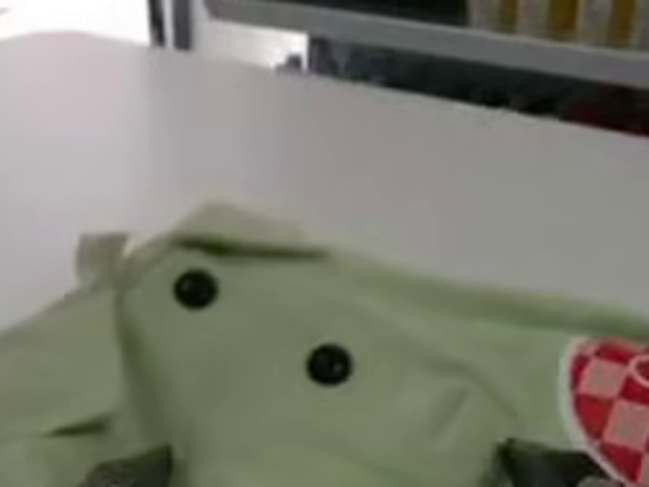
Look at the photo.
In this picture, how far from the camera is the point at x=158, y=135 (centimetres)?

~57.2 cm

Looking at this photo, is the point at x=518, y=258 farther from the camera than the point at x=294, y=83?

Nope

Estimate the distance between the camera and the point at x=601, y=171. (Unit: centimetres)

~49.7 cm

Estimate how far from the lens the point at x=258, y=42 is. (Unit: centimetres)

~219.1 cm

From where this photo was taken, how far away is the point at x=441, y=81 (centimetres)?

~144.4 cm

